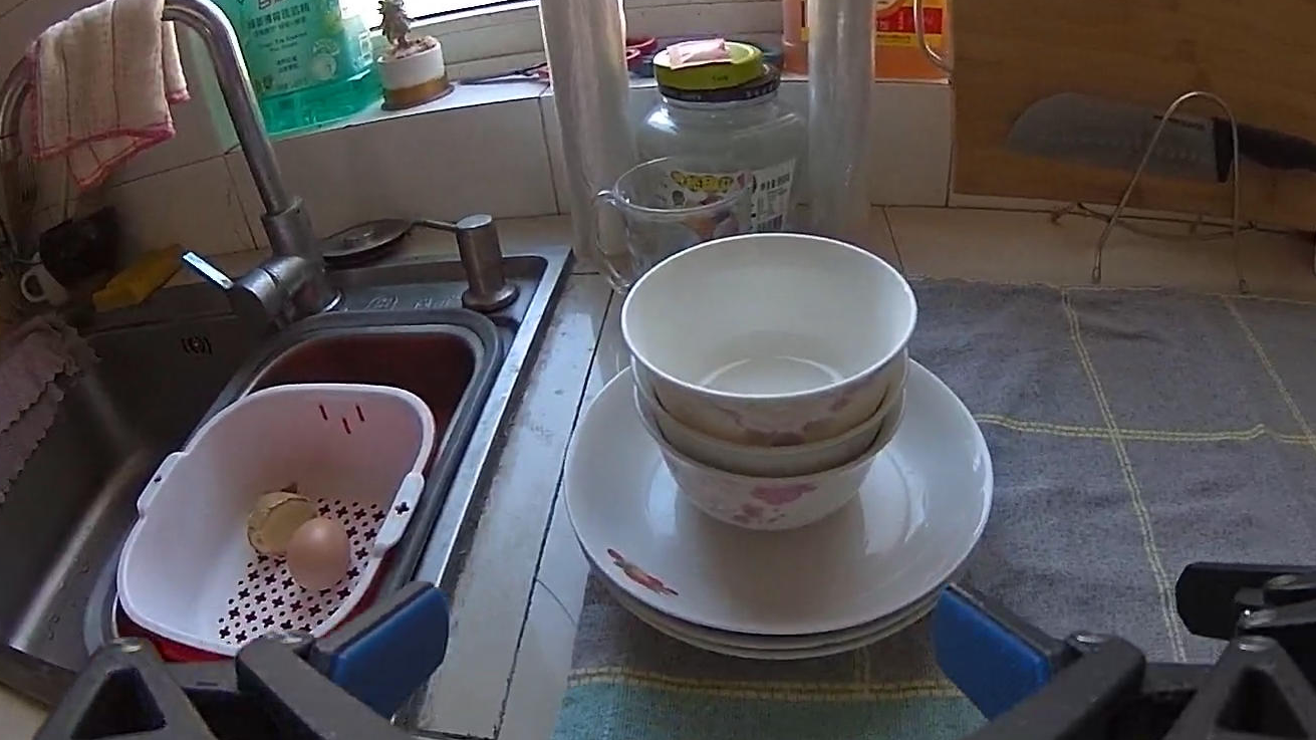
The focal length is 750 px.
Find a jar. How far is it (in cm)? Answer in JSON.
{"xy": [719, 115], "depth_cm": 45.5}
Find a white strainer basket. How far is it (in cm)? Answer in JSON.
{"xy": [350, 447], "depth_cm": 46.8}
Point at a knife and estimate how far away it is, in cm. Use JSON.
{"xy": [1070, 125], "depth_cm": 44.5}
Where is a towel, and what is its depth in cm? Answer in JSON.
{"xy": [105, 70], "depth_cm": 33.9}
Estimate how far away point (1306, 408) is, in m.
0.364
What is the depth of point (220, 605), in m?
0.408
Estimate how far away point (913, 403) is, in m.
0.347
